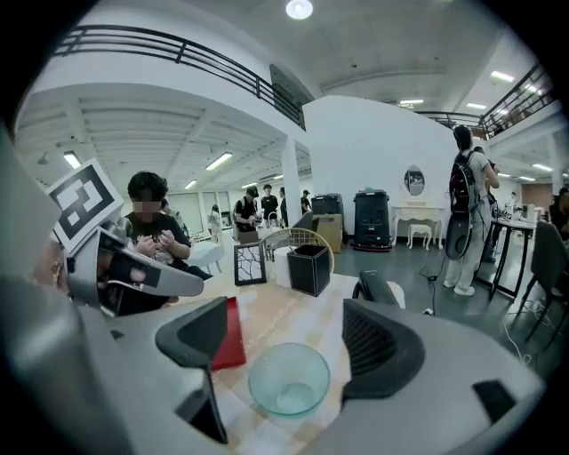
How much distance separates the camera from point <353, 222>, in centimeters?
Approximately 261.2 centimeters
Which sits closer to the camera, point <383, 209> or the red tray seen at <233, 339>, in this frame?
The red tray seen at <233, 339>
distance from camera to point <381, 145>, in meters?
Approximately 2.071 meters
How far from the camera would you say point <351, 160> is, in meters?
Approximately 2.448 meters
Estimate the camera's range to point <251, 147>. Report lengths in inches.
Approximately 115.8 inches
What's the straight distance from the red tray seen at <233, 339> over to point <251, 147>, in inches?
Approximately 142.7 inches
